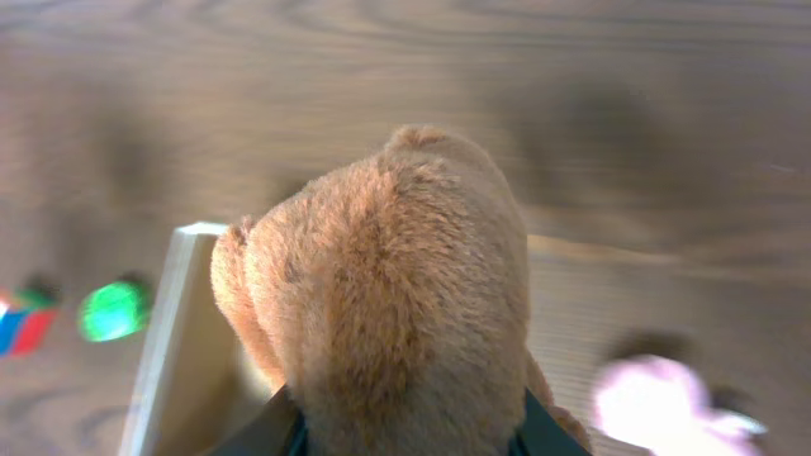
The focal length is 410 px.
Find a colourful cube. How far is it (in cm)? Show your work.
Pixel: (27, 309)
Edges: (27, 290), (27, 351)
Size in the image = 351 - 290 = 61 px
Physical size: about 6.7 cm
Depth = focal length * physical size / size in the image = 410 * 6.7 / 61 = 45.0 cm
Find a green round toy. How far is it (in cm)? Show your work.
Pixel: (114, 316)
Edges: (104, 286), (121, 337)
Size in the image = sqrt((121 - 104)^2 + (337 - 286)^2) = 54 px
Physical size: about 5.2 cm
Depth = focal length * physical size / size in the image = 410 * 5.2 / 54 = 39.5 cm
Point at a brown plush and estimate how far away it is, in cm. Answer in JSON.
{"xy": [373, 289], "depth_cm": 7.9}
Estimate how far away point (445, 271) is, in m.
0.079
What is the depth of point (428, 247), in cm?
8.1
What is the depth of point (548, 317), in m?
0.329
